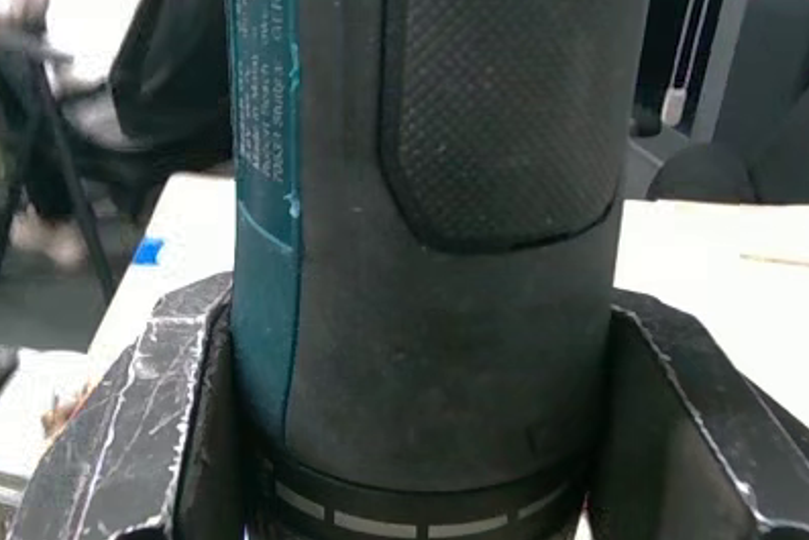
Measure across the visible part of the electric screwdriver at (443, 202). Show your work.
Real size ~ 3.3 cm
Edge pixels: (239, 202), (620, 202)
Size in pixels = 620 - 239 = 381 px
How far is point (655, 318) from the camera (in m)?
0.08
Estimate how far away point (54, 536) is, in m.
0.06
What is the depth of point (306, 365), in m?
0.07
